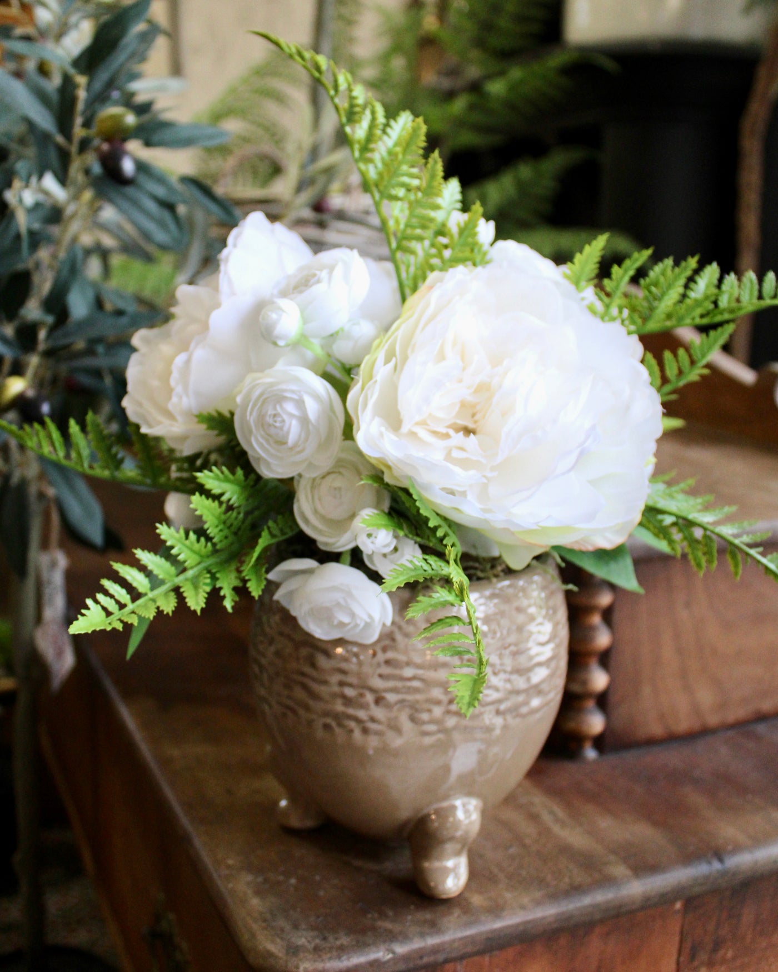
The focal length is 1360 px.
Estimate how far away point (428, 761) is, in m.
0.586
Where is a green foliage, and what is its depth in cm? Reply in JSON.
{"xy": [398, 177], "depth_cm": 58.3}
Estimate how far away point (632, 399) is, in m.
0.553
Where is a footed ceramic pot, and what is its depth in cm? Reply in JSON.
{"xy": [412, 721], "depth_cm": 57.8}
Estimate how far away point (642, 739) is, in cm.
77.3
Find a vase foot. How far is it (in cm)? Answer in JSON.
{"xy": [444, 846], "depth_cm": 60.6}
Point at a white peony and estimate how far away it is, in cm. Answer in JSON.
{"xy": [512, 408], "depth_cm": 53.5}
